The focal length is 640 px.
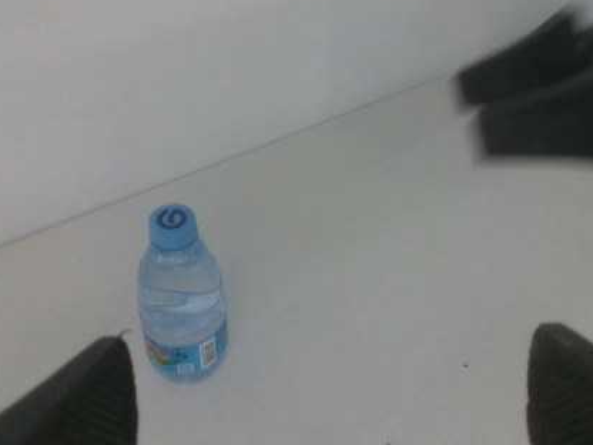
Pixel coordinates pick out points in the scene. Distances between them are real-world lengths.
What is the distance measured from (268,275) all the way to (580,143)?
1.306 feet

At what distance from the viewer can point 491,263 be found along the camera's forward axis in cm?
64.1

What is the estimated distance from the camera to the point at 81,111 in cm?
59.2

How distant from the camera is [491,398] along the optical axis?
535 mm

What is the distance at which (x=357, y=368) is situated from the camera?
0.56 metres

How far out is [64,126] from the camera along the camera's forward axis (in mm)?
591

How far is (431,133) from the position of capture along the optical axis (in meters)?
0.79

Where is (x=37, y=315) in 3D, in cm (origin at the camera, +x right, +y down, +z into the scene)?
(-23.2, 8.4, 59.0)

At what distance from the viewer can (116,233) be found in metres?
0.67

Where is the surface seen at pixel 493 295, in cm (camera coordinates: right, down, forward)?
(18.7, 7.0, 61.0)

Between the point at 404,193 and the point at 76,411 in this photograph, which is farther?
the point at 404,193

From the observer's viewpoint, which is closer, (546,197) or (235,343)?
(235,343)

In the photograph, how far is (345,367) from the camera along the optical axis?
1.827ft

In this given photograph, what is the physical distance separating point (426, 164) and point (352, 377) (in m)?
0.30

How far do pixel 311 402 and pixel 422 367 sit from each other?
0.335ft

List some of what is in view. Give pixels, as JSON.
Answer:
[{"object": "water bottle", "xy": [184, 293]}]

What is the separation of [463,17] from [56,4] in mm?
518

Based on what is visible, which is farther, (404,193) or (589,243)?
(404,193)
